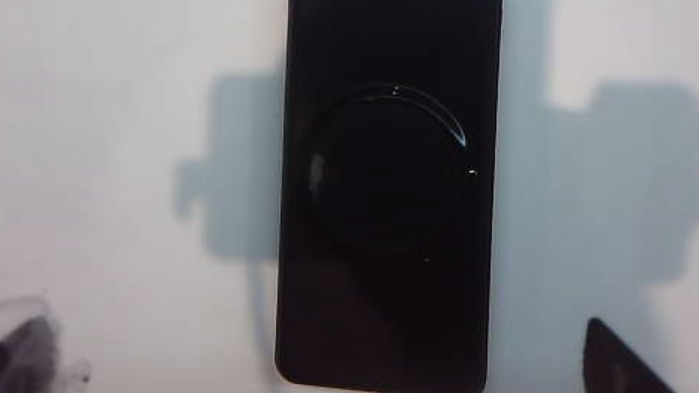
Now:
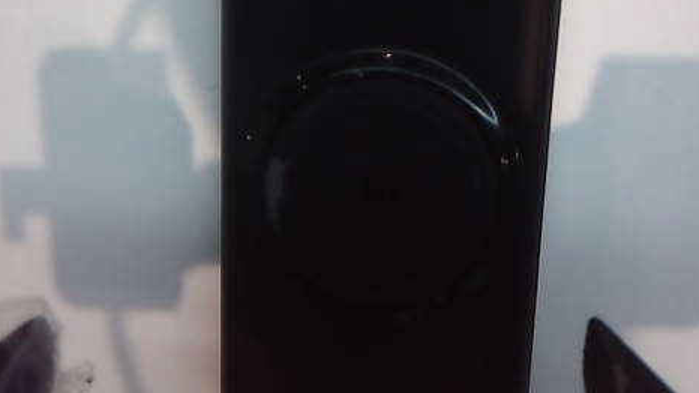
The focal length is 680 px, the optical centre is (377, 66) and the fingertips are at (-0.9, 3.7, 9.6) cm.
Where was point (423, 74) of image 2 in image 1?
[411, 99]
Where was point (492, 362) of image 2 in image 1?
[460, 303]
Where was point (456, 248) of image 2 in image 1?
[433, 216]
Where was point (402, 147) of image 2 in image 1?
[398, 147]
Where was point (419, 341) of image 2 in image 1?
[408, 284]
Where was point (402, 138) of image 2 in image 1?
[398, 141]
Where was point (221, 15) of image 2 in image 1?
[286, 64]
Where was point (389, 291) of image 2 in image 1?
[388, 245]
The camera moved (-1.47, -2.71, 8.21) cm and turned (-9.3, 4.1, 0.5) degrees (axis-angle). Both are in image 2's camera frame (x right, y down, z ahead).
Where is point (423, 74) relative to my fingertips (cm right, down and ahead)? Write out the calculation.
Match in image 1: (411, 99)
Lens distortion: small
With the camera's turn undone = (411, 99) rotated by (9.3, -4.1, -0.5) degrees = (362, -12)
Parallax in y = -12 - 74 = -86 px
Pixels from centre = -12 - 66 = -78 px
Depth = (focal length * move down - pixels from centre * move ahead) / parallax = (680 * (-2.71) - (-78) * 8.21) / (-86) = (-1842.8 - (-640.38)) / (-86) = -1202.42 / (-86) = 14.0 cm
Right of the camera = (x - centre x) * depth / focal length = (423 - 377) * 14.0 / 680 = 0.9 cm
Down from the camera = (y - centre y) * depth / focal length = (74 - 66) * 14.0 / 680 = 0.2 cm
Offset = (right, down, depth) - fingertips = (0.9, 0.2, 14.0) - (-0.9, 3.7, 9.6) = (1.8, -3.5, 4.4) cm
Between the fingers? no
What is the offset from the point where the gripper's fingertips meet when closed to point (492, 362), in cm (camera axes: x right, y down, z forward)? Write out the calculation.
Match in image 1: (460, 303)
Lens distortion: small
With the camera's turn undone = (460, 303) rotated by (9.3, -4.1, -0.5) degrees = (410, 183)
Parallax in y = 183 - 362 = -179 px
Pixels from centre = 183 - 66 = 117 px
Depth = (focal length * move down - pixels from centre * move ahead) / parallax = (680 * (-2.71) - 117 * 8.21) / (-179) = (-1842.8 - 960.57) / (-179) = -2803.37 / (-179) = 15.7 cm
Right of the camera = (x - centre x) * depth / focal length = (492 - 377) * 15.7 / 680 = 2.7 cm
Down from the camera = (y - centre y) * depth / focal length = (362 - 66) * 15.7 / 680 = 6.8 cm
Offset = (right, down, depth) - fingertips = (2.7, 6.8, 15.7) - (-0.9, 3.7, 9.6) = (3.6, 3.1, 6.1) cm
Between the fingers? no
